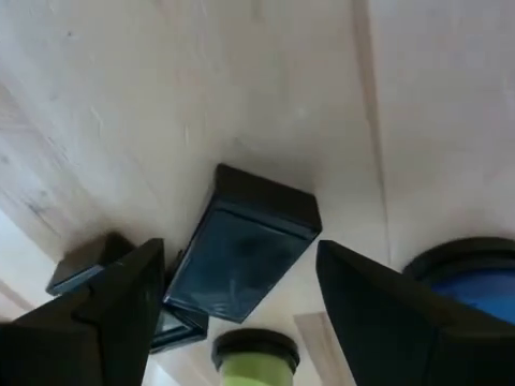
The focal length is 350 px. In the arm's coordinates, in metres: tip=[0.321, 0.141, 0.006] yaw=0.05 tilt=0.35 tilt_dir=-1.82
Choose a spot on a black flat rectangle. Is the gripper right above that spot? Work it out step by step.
Black flat rectangle: at (239, 257)
Going straight down, the gripper lands at: (242, 255)
Error right in the image ≈ -0.001 m
Error up in the image ≈ 0.003 m
Image right, in the arm's axes = (cos(yaw), sin(yaw)) = (cos(0.05), sin(0.05)) = (0.999, 0.050)
Image up, in the arm's axes = (-sin(yaw), cos(yaw)) = (-0.050, 0.999)
Move = error right × image right + error up × image up = -0.001 × (0.999, 0.050) + 0.003 × (-0.050, 0.999) = (-0.001, 0.003) m
Goal = tip + move = (0.321, 0.141) + (-0.001, 0.003) = (0.320, 0.144) m
Distance to move = √((-0.001)² + 0.003²) = 0.003 m
Lined up (within 0.02 m)? 0.003 < 0.02, so yes
